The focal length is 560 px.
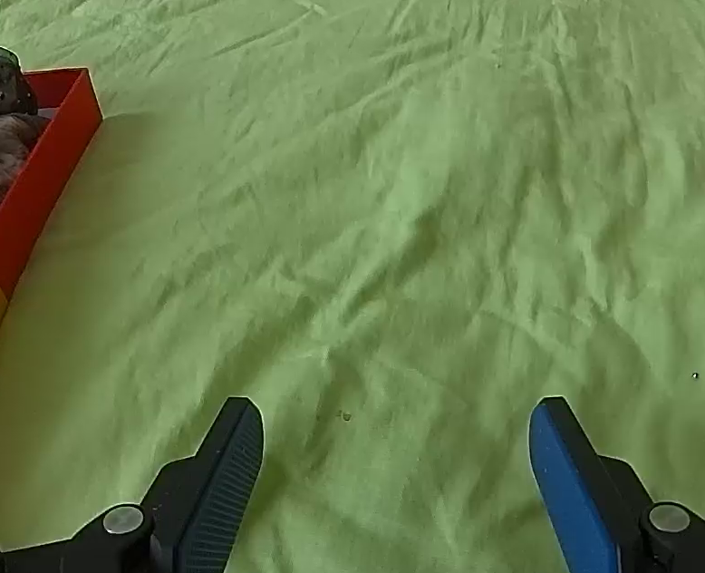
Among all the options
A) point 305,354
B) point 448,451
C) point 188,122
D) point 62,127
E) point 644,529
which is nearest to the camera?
point 644,529

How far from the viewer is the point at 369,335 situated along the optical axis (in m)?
0.174

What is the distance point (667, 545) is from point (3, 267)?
21.6 cm

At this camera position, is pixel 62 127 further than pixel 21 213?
Yes

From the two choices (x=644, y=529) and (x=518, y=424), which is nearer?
(x=644, y=529)

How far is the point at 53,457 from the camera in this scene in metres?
0.151

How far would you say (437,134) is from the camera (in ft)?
0.718

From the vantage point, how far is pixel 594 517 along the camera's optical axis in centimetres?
7.5

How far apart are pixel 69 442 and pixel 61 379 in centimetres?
2.4

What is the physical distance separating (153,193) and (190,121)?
1.74 inches

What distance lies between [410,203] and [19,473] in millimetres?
165

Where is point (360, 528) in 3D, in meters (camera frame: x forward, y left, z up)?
(0.138, -0.001, -0.064)

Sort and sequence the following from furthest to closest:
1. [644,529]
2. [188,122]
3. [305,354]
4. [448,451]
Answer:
1. [188,122]
2. [305,354]
3. [448,451]
4. [644,529]

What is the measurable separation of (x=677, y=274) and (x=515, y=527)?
0.112m

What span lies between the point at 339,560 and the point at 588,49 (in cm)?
26.5

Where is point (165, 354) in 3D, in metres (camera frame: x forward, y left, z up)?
(0.172, 0.061, -0.022)

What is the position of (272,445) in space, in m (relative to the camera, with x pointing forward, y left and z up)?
(0.154, 0.023, -0.045)

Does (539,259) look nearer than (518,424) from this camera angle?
No

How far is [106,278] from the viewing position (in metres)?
0.192

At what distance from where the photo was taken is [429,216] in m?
0.198

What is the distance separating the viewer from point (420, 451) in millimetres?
150

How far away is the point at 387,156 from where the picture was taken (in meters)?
0.215

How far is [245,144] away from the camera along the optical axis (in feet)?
0.741
